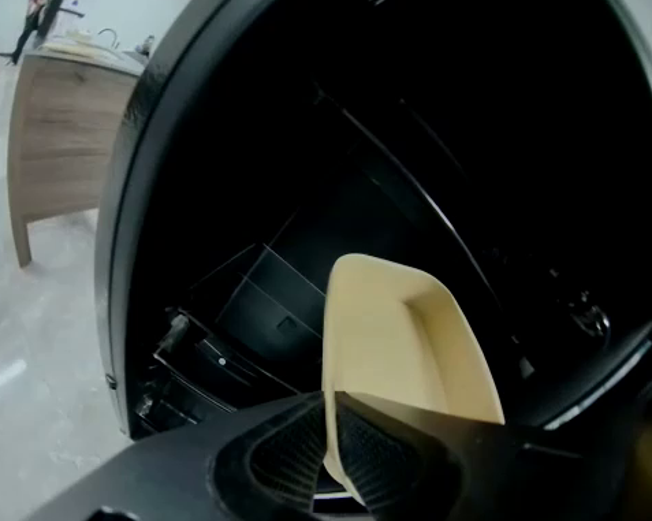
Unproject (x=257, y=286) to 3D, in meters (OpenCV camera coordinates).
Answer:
(-0.144, 0.053, 0.418)

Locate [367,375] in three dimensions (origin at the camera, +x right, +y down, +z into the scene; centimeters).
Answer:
(3.2, 8.6, 13.9)

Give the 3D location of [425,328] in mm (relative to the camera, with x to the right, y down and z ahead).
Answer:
(95, 63, 177)

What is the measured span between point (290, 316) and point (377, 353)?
305mm

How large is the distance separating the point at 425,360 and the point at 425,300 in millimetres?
54

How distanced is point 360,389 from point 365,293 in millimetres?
82

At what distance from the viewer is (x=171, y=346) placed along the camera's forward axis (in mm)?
186

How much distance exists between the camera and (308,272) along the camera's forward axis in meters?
0.400

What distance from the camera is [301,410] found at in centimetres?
7.7

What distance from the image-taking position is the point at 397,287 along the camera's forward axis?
0.594 feet

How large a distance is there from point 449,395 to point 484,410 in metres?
0.032

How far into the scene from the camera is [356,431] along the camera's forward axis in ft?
0.241

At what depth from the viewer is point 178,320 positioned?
0.661ft

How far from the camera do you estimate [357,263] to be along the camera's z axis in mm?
161

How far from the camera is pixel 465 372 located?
0.131 meters

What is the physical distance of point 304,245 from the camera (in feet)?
1.269

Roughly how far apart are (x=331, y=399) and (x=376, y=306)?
10.3 cm
